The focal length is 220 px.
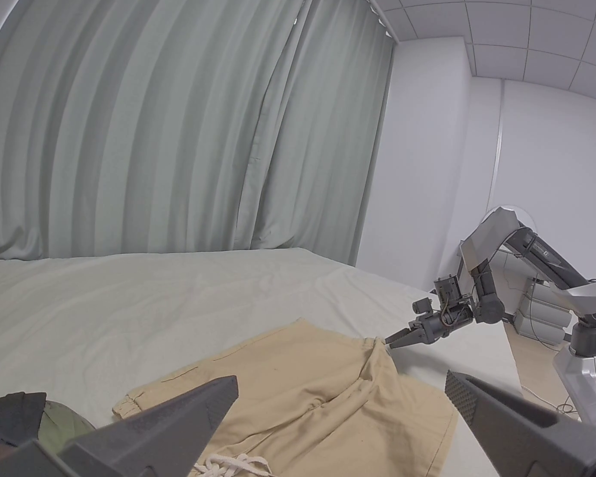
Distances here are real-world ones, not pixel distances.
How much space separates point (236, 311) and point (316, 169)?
1.358 m

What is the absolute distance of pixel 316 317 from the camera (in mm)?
628

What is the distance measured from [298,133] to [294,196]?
0.441 meters

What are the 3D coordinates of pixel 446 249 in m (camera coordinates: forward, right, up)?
(2.235, 1.714, -0.088)

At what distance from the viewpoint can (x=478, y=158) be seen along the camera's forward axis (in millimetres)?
2024

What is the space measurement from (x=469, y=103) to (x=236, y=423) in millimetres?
3374

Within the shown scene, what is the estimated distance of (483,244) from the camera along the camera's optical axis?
14.44 inches

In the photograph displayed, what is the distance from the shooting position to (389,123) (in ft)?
6.920

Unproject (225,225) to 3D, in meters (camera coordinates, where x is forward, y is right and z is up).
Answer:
(1.354, -0.439, 0.081)

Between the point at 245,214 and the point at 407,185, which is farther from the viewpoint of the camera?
the point at 407,185

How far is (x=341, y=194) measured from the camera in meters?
2.022

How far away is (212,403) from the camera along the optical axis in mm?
71

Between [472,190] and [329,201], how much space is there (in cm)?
171.6

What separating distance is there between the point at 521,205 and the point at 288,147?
252.1cm

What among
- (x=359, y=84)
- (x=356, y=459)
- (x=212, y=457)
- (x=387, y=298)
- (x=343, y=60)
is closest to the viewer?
(x=212, y=457)

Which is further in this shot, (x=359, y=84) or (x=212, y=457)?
(x=359, y=84)

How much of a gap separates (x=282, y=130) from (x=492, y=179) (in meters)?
2.335

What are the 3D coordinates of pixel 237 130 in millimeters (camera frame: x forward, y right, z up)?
(1222, -352, 614)

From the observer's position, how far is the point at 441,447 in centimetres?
19.4

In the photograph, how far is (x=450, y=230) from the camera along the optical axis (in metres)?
2.215

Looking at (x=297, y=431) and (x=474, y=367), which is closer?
(x=297, y=431)

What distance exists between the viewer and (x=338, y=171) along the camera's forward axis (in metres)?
1.929

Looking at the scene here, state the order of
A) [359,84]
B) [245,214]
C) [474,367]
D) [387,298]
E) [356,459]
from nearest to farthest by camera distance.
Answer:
[356,459] < [474,367] < [387,298] < [245,214] < [359,84]
